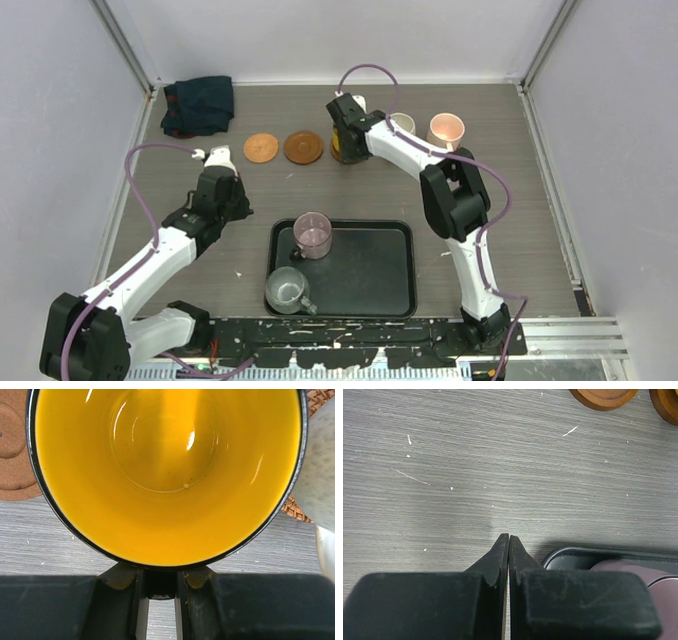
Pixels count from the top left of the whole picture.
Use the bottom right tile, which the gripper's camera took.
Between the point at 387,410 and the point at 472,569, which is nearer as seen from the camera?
the point at 472,569

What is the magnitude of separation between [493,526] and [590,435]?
0.550 ft

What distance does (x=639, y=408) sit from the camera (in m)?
0.271

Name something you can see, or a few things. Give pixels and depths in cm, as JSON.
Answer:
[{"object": "purple cup", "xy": [635, 569], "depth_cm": 20.8}]

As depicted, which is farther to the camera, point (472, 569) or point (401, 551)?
point (401, 551)

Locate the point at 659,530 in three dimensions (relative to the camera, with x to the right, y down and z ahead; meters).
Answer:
(0.206, 0.020, 0.282)

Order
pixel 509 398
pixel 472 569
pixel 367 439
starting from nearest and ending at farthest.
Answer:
pixel 472 569, pixel 367 439, pixel 509 398

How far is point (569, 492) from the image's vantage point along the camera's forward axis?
0.254 meters

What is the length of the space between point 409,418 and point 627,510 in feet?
0.935

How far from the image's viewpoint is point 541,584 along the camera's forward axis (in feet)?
0.110

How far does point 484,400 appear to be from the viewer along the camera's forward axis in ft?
0.755

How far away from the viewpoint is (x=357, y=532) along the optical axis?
208 millimetres

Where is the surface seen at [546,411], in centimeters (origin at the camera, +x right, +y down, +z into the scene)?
(4.4, -12.5, 24.5)

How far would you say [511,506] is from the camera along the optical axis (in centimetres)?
23.9

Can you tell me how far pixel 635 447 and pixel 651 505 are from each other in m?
0.082

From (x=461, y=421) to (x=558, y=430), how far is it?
11.4 centimetres

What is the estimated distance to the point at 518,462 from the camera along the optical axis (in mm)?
240

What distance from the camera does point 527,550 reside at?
0.803 feet
